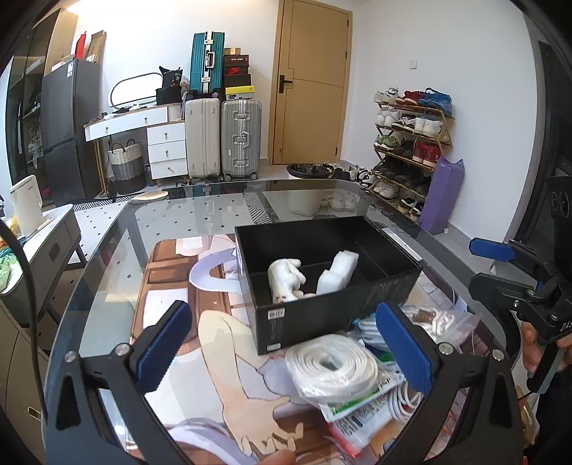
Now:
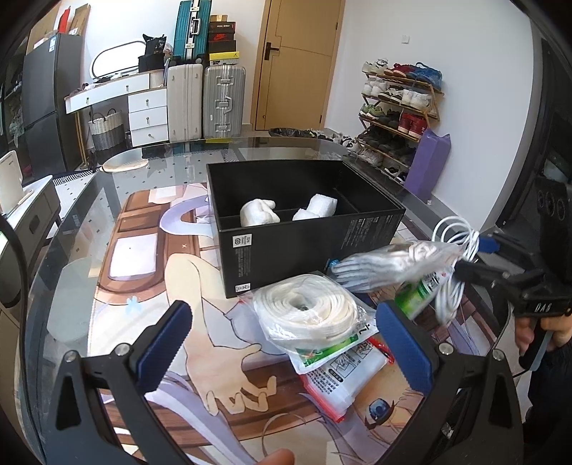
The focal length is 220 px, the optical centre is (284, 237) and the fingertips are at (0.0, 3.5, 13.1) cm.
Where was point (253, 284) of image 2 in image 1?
[283, 344]
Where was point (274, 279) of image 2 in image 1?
[303, 338]
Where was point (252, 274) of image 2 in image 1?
[283, 337]
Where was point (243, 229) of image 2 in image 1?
[277, 305]
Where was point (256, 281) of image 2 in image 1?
[285, 340]
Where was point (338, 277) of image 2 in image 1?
[359, 333]
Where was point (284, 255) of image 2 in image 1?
[311, 320]
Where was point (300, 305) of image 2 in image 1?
[327, 363]
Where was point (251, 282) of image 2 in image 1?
[282, 342]
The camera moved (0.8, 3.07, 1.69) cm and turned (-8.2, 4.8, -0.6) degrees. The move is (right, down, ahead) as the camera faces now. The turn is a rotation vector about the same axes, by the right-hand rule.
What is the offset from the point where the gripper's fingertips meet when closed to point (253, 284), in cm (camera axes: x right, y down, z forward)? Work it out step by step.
Same point in image 1: (283, 344)
Lens distortion: too large to triangulate
Depth by eye ~ 17.7 cm
Right of the camera = (x - centre x) * depth / focal length = (253 - 284) * 17.7 / 220 = -2.5 cm
Down from the camera = (y - centre y) * depth / focal length = (284 - 237) * 17.7 / 220 = 3.8 cm
Offset = (right, down, depth) - fingertips = (-2.5, 3.8, 17.7) - (0.0, 3.5, 13.1) = (-2.5, 0.3, 4.6) cm
Between the fingers? no
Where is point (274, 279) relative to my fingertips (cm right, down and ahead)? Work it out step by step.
Same point in image 1: (303, 338)
Lens distortion: too large to triangulate
Depth by eye ~ 18.2 cm
Right of the camera = (x - centre x) * depth / focal length = (274 - 284) * 18.2 / 220 = -0.8 cm
Down from the camera = (y - centre y) * depth / focal length = (279 - 237) * 18.2 / 220 = 3.5 cm
Offset = (right, down, depth) - fingertips = (-0.8, 3.5, 18.2) - (0.0, 3.5, 13.1) = (-0.8, 0.0, 5.1) cm
Between the fingers? no
